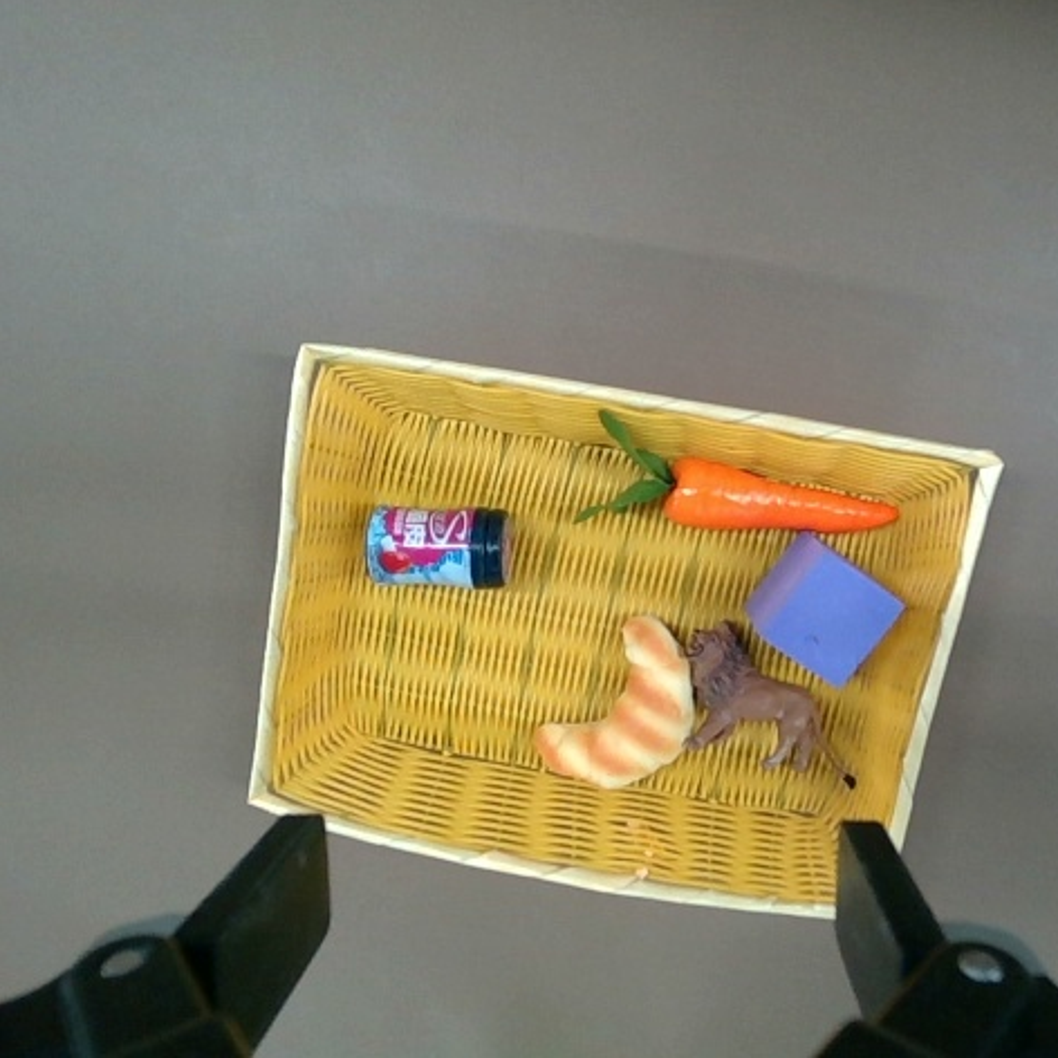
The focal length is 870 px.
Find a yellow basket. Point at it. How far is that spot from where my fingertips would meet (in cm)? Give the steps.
Where the fingertips would meet: at (591, 839), depth ~ 16.4 cm
Yellow basket: at (406, 698), depth ~ 56.1 cm
Forward = object depth - fingertip depth = 56.1 - 16.4 = 39.7 cm
Right of the fingertips ~ -14.6 cm
Down from the fingertips ~ 5.3 cm
Total distance = sqrt(forward**2 + right**2 + down**2) = sqrt(39.7**2 + (-14.6)**2 + 5.3**2) = 42.6 cm
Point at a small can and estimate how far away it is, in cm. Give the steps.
Pixel: (431, 548)
Opposite edges: (366, 546), (509, 549)
Span in the image = sqrt((509 - 366)**2 + (549 - 546)**2) = 143 px
Physical span ~ 8.3 cm
Distance = focal length * physical span / span in the image = 870 * 8.3 / 143 = 50.5 cm
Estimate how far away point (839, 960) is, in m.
0.589
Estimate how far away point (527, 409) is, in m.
0.493
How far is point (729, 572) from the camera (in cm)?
54.7
